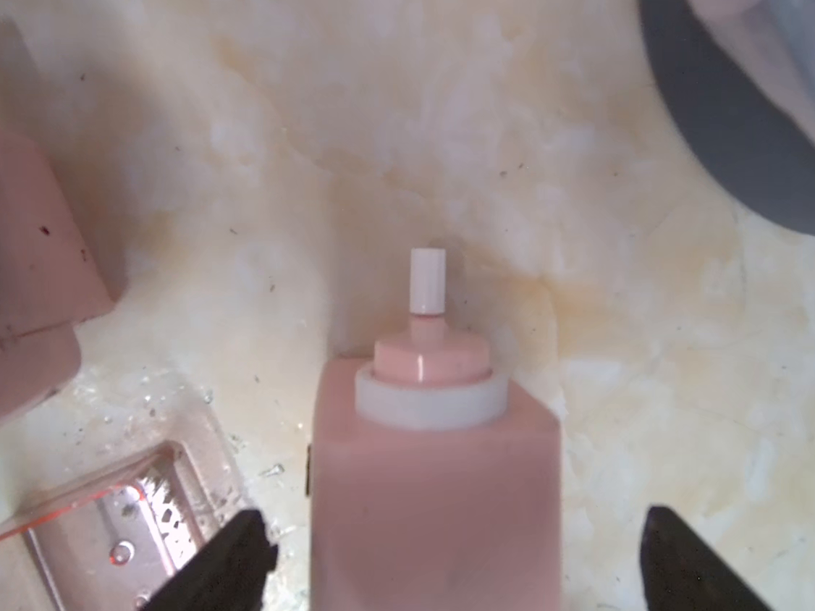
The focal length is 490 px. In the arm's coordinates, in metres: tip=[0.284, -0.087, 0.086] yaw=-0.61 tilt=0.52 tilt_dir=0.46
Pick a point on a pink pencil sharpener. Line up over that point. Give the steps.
Pink pencil sharpener: pixel (438, 507)
Spot straight below the gripper: (451, 534)
Gap right in the picture ~ -0.003 m
Gap up in the picture ~ 0.005 m
Picture right, in the arm's axes = (cos(yaw), sin(yaw)) = (cos(-0.61), sin(-0.61)) = (0.820, -0.573)
Picture up, in the arm's axes = (-sin(yaw), cos(yaw)) = (0.573, 0.820)
Move = gap right * picture right + gap up * picture up = -0.003 * (0.820, -0.573) + 0.005 * (0.573, 0.820) = (0.000, 0.006) m
Goal = tip + move = (0.284, -0.087) + (0.000, 0.006) = (0.284, -0.081) m
Distance to move = sqrt(0.000**2 + 0.006**2) = 0.006 m
Lined up to begin with (within 0.02 m)? 0.006 < 0.02, so yes
